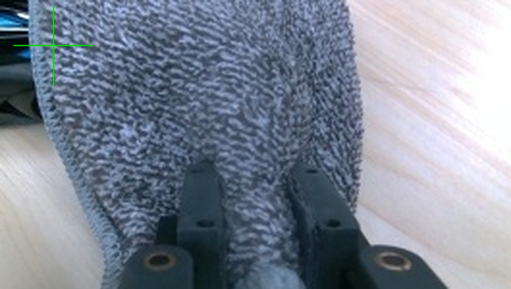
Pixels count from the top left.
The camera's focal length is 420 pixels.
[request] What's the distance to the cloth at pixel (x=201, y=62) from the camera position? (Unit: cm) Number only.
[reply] 9.6
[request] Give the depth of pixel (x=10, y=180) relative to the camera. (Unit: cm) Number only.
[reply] 14.0
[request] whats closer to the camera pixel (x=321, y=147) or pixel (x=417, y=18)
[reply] pixel (x=321, y=147)
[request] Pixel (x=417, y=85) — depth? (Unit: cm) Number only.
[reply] 18.3
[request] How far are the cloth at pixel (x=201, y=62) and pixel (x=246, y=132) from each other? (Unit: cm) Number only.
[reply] 2.0
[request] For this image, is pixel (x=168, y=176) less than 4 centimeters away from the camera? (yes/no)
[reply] no
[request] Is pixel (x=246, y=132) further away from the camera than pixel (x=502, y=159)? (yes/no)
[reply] no
